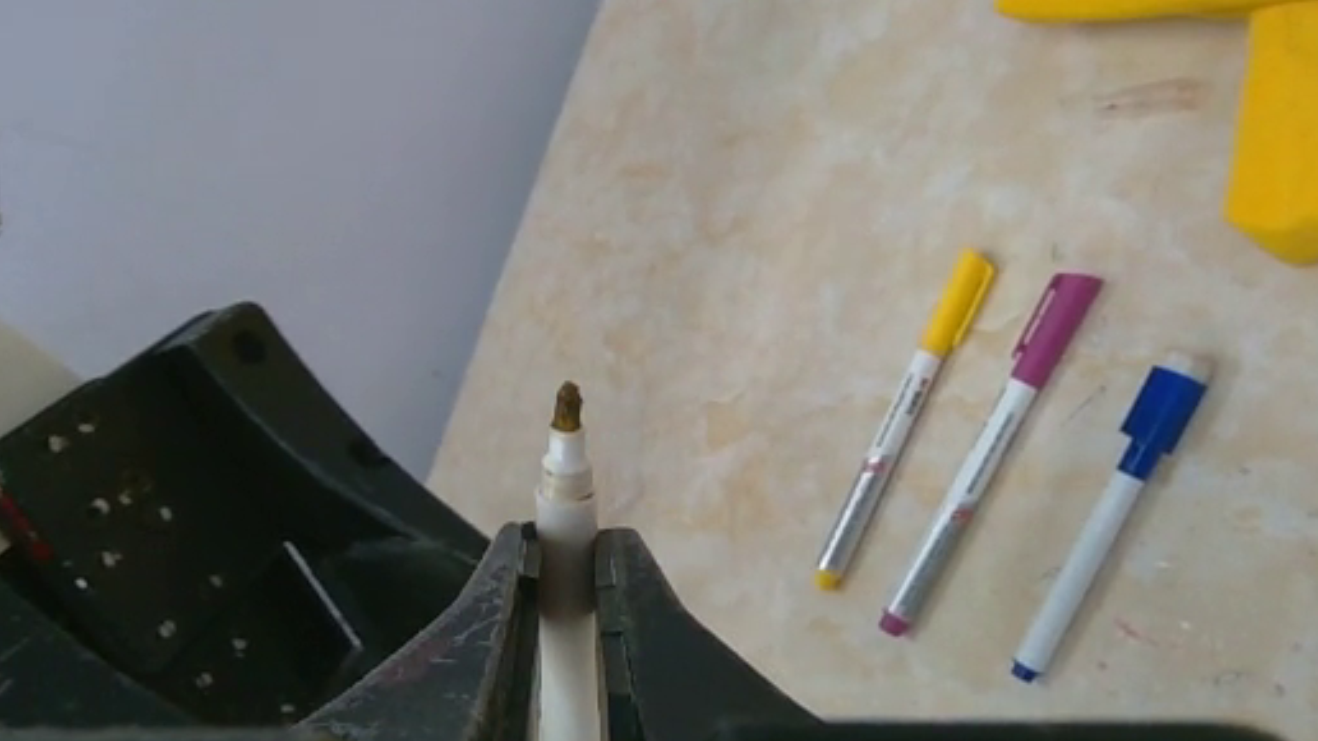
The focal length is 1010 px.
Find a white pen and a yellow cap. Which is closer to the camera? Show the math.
White pen: pixel (1074, 292), depth ≈ 33.1 cm
Yellow cap: pixel (971, 279), depth ≈ 37.1 cm
Compare the depths: 33.1 < 37.1
Closer to the camera: white pen
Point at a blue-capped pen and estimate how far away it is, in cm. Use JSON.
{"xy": [1171, 394], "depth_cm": 29.1}
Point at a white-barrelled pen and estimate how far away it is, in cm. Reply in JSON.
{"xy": [568, 519], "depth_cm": 13.8}
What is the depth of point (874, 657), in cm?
36.7
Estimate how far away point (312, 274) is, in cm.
75.6
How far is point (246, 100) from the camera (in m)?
0.713
